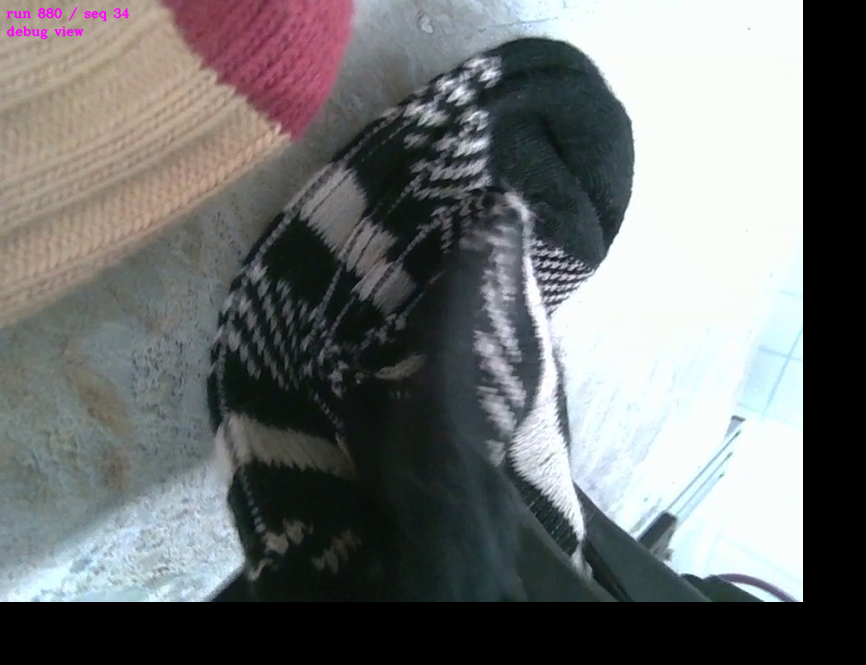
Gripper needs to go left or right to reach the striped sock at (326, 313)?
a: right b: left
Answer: b
